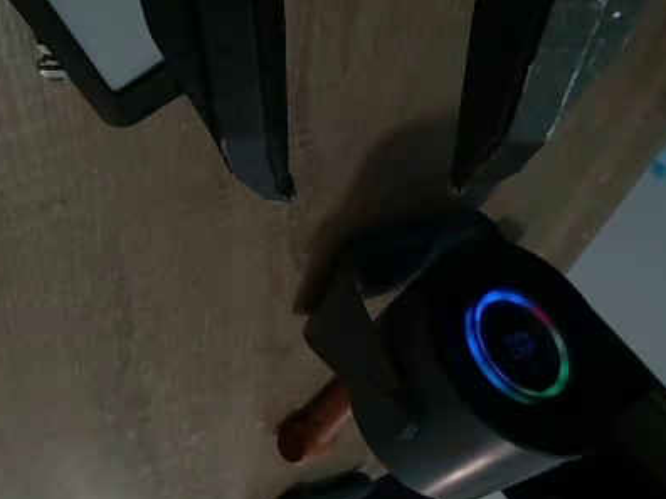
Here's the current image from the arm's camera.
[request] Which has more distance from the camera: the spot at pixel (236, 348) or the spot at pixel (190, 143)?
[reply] spot at pixel (236, 348)
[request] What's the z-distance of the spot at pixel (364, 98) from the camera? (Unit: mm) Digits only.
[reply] 309
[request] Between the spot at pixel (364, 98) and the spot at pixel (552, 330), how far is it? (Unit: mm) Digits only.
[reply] 200
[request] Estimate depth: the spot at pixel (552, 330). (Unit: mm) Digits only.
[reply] 415
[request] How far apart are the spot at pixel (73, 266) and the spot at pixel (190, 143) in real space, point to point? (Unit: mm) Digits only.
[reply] 75
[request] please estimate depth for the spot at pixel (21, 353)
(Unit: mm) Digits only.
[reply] 308
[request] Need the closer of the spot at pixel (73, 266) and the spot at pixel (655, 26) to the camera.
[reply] spot at pixel (73, 266)
